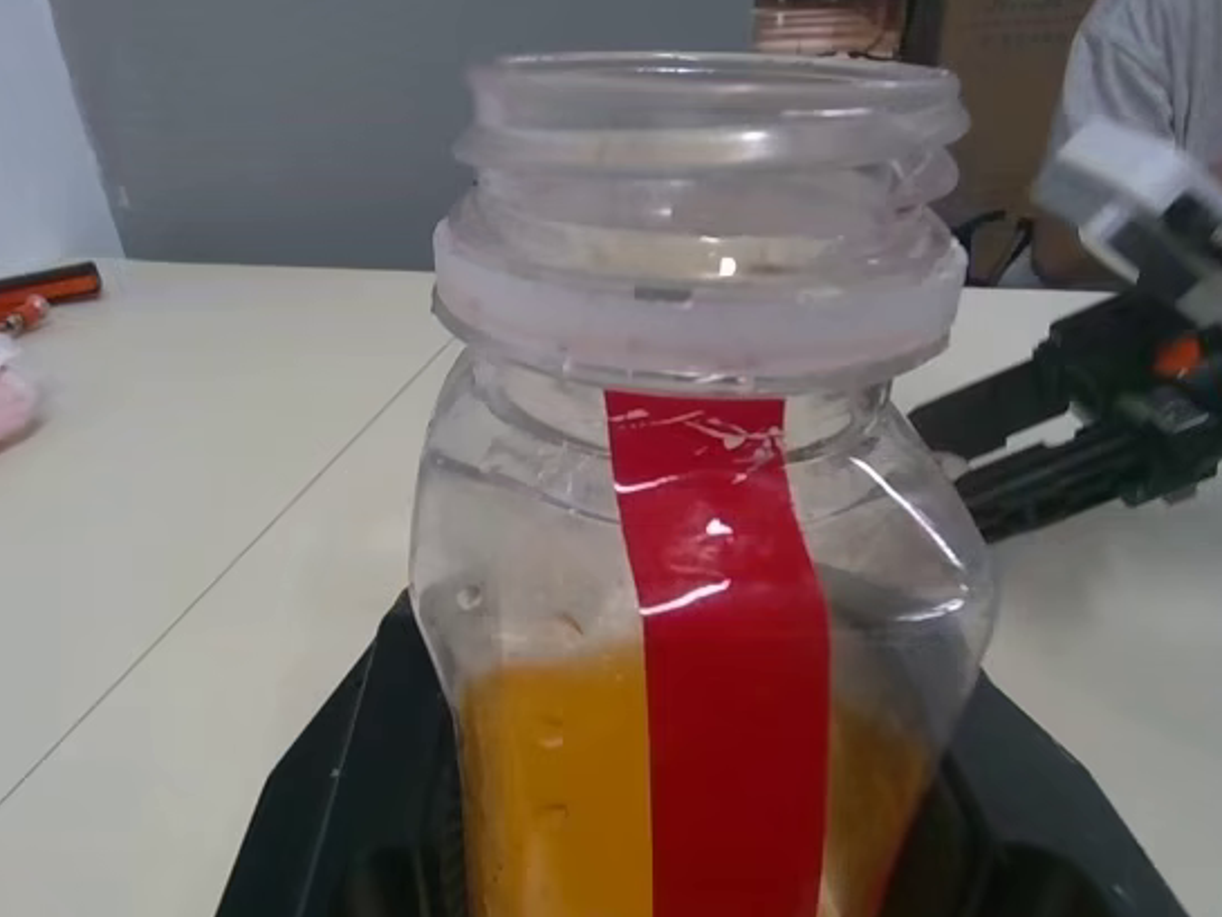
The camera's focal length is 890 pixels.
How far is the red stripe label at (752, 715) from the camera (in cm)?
6.0
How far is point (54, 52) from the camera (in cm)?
71.3
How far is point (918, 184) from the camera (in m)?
0.063
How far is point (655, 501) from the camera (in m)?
0.062
